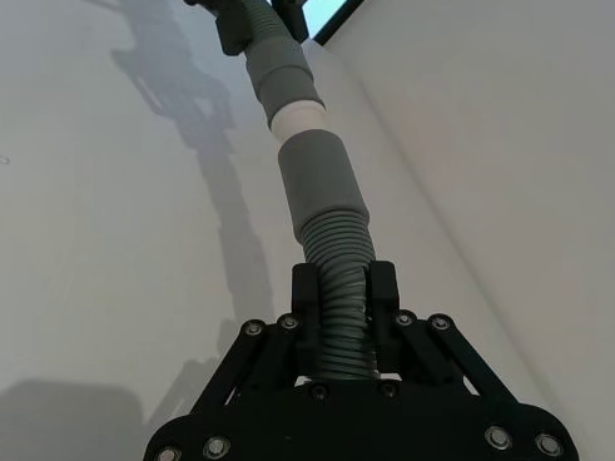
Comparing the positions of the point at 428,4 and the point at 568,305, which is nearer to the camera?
the point at 568,305

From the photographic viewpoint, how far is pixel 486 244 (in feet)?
2.164

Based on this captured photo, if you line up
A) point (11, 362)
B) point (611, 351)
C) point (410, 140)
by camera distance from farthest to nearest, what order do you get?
point (410, 140)
point (611, 351)
point (11, 362)

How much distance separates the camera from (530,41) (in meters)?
0.662

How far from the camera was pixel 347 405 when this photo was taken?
112mm

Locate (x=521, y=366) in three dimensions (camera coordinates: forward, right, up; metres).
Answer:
(0.579, 0.255, -0.161)

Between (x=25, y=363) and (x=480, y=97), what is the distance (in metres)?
0.694

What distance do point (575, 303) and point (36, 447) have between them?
1.877 feet

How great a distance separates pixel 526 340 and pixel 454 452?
55.3 cm

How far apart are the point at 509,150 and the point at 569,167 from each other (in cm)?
8.7

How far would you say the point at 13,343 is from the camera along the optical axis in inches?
5.91

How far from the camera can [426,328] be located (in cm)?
14.7

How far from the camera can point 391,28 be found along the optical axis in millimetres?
862

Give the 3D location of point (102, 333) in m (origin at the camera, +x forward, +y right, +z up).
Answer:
(0.171, -0.070, -0.035)

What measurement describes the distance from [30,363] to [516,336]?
577 mm

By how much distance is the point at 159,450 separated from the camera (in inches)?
3.86

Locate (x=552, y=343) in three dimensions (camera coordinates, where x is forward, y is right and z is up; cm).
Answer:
(57.0, 28.9, -13.3)

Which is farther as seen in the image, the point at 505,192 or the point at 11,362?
the point at 505,192

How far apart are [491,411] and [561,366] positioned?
52.6cm

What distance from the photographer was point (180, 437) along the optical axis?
101mm

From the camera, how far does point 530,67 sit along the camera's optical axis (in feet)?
2.152

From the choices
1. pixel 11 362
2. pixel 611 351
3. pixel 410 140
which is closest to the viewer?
pixel 11 362
